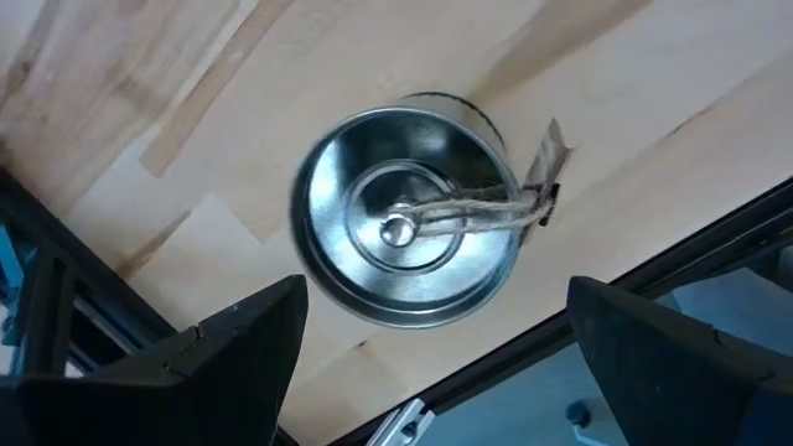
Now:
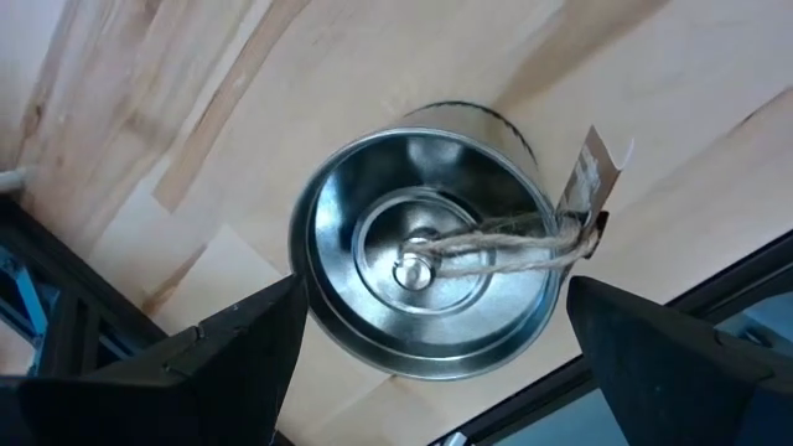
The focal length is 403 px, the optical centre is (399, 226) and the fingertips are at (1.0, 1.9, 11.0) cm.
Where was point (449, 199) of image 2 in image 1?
[430, 171]
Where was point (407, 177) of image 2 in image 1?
[395, 150]
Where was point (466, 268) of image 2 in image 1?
[442, 228]
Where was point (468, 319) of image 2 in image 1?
[442, 275]
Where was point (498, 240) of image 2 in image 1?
[469, 205]
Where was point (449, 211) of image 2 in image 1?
[429, 180]
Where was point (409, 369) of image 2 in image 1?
[387, 319]
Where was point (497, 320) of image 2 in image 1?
[466, 277]
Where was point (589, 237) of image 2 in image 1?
[544, 204]
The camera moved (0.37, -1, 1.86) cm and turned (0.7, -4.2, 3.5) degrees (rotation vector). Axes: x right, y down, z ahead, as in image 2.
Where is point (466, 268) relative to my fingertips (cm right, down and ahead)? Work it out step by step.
Match in image 1: (442, 228)
Lens distortion: small
Without the rotation = (442, 228) rotated by (-0.7, 4.2, -3.5) degrees = (472, 229)
Disparity in y = 229 - 268 = -39 px
Pixels from centre = 229 - 226 = 3 px
Depth = (focal length * move down - pixels from centre * move ahead) / disparity = (403 * (-1) - 3 * 1.86) / (-39) = (-403 - 5.58) / (-39) = -408.58 / (-39) = 10.5 cm
Right of the camera = (x - centre x) * depth / focal length = (466 - 399) * 10.5 / 403 = 1.7 cm
Down from the camera = (y - centre y) * depth / focal length = (268 - 226) * 10.5 / 403 = 1.1 cm
From the fingertips = (right, down, depth) - fingertips = (1.7, 1.1, 10.5) - (1.0, 1.9, 11.0) = (0.7, -0.8, -0.5) cm
Between the fingers? yes
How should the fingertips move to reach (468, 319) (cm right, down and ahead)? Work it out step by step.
Match in image 1: (442, 275)
Lens distortion: small
Without the rotation = (442, 275) rotated by (-0.7, 4.2, -3.5) degrees = (475, 277)
Disparity in y = 277 - 319 = -42 px
Pixels from centre = 277 - 226 = 51 px
Depth = (focal length * move down - pixels from centre * move ahead) / disparity = (403 * (-1) - 51 * 1.86) / (-42) = (-403 - 94.86) / (-42) = -497.86 / (-42) = 11.9 cm
Right of the camera = (x - centre x) * depth / focal length = (468 - 399) * 11.9 / 403 = 2.0 cm
Down from the camera = (y - centre y) * depth / focal length = (319 - 226) * 11.9 / 403 = 2.7 cm
From the fingertips = (right, down, depth) - fingertips = (2.0, 2.7, 11.9) - (1.0, 1.9, 11.0) = (1.0, 0.8, 0.9) cm
Between the fingers? maybe
